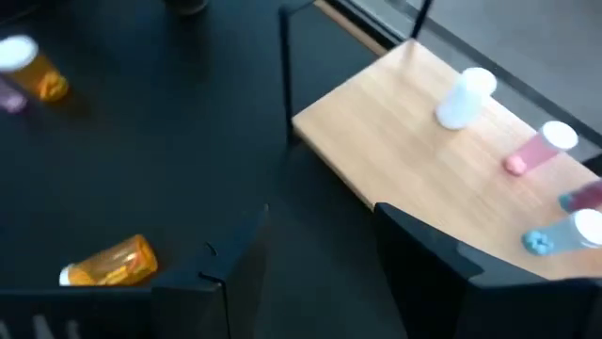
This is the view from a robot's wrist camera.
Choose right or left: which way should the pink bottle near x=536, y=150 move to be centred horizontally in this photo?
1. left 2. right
1. left
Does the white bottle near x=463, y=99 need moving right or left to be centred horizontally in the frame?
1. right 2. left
2. left
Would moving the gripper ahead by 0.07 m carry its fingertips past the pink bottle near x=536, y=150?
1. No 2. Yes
1. No
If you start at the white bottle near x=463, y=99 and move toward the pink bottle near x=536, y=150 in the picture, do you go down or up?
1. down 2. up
1. down
